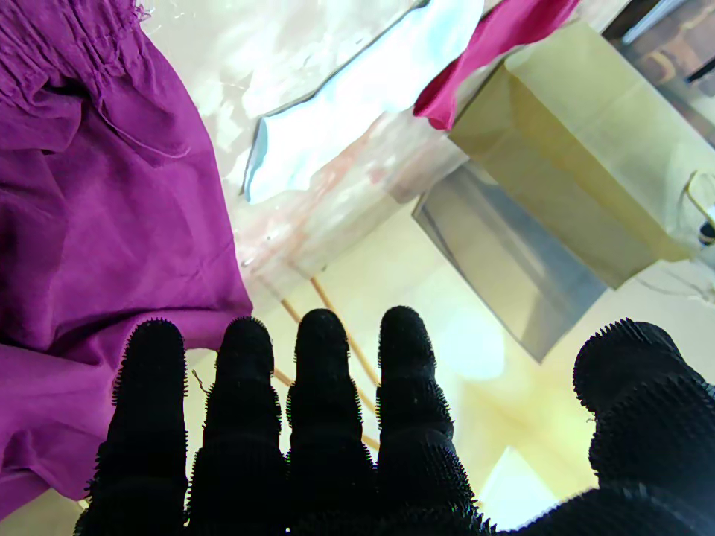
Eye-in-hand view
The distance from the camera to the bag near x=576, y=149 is 429 mm.
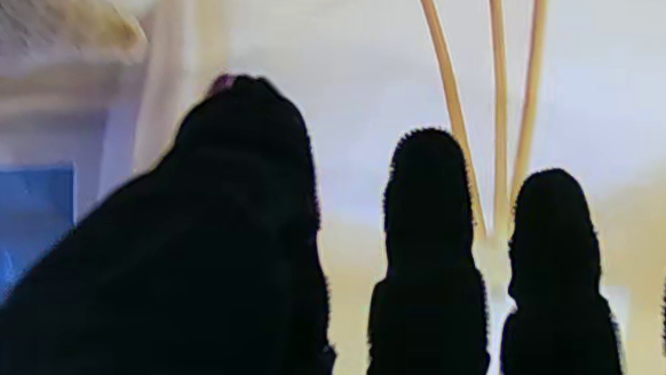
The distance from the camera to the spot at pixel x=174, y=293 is 71 mm.
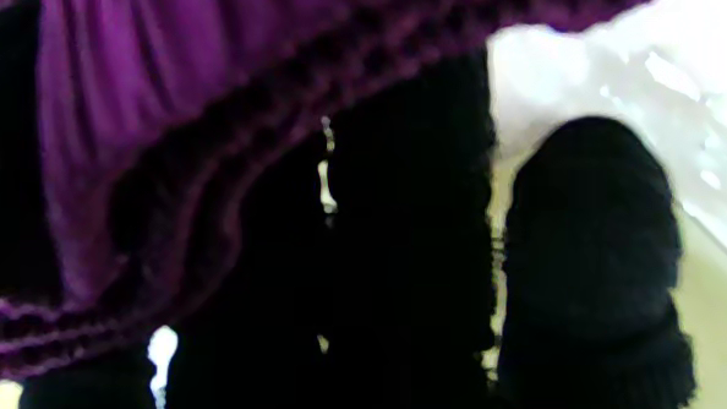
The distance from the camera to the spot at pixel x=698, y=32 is 198 mm.
